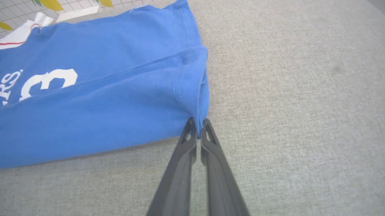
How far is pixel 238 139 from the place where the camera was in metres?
0.146

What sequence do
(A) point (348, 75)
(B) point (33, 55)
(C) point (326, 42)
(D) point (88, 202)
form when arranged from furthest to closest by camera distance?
(B) point (33, 55), (C) point (326, 42), (A) point (348, 75), (D) point (88, 202)

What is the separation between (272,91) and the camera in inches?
6.38

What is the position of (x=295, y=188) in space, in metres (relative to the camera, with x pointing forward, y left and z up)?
(0.127, -0.092, -0.072)

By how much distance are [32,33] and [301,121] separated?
0.402 meters

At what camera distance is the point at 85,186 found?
0.142m

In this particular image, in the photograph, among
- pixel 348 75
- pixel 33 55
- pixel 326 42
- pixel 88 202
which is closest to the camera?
pixel 88 202

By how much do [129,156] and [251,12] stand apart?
0.854ft

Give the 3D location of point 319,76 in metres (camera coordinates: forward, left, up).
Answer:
(0.165, -0.148, 0.036)

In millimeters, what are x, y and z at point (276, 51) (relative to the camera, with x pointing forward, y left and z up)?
(185, -108, 72)

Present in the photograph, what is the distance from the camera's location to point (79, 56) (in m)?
0.196

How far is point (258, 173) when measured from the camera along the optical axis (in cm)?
13.3

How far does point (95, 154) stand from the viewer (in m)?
0.152

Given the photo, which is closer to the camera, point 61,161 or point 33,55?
point 61,161

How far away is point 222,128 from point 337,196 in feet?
0.382

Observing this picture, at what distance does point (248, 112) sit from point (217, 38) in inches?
4.49

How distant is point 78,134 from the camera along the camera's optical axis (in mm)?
149

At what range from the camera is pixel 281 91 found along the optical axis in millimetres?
161

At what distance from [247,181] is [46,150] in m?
0.203

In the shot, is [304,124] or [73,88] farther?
[73,88]

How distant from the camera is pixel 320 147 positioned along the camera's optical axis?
0.137 meters

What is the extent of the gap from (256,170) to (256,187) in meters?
0.014

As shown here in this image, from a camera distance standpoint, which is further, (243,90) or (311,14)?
(311,14)
